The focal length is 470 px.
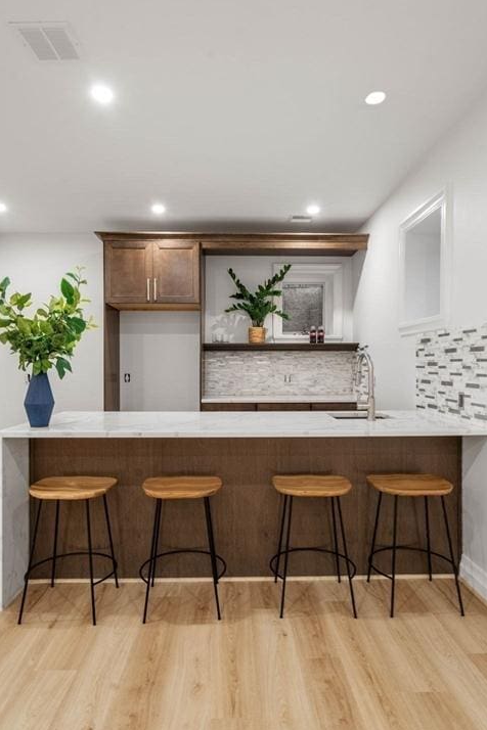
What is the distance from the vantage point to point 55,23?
6.57 feet

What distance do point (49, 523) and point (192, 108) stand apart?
96.7 inches

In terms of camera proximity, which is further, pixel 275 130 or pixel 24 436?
pixel 275 130

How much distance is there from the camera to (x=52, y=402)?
2481mm

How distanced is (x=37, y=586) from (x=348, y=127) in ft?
10.5

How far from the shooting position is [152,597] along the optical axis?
242 centimetres

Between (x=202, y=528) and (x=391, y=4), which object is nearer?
(x=391, y=4)

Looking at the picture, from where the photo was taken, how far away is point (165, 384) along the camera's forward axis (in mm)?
5063

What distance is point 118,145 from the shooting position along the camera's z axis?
10.1ft

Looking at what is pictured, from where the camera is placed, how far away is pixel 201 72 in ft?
7.63

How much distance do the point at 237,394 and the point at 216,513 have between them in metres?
2.44

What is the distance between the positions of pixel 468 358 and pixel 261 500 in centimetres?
140

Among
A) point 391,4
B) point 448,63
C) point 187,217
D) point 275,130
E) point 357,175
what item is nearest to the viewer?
point 391,4

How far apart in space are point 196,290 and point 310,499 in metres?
2.51

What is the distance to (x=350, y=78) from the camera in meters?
2.38

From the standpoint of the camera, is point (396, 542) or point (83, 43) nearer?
point (83, 43)

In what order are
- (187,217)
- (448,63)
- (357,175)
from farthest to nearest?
(187,217) → (357,175) → (448,63)

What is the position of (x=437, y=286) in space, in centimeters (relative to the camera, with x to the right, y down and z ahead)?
(138, -55, 334)

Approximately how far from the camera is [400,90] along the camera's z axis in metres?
2.48

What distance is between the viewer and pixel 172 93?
8.21 ft

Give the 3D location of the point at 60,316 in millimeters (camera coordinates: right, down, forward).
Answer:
(-962, -255, 2470)

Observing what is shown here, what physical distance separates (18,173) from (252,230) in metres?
2.18

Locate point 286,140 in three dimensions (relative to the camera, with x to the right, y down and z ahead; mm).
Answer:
(277, -1431, 3016)
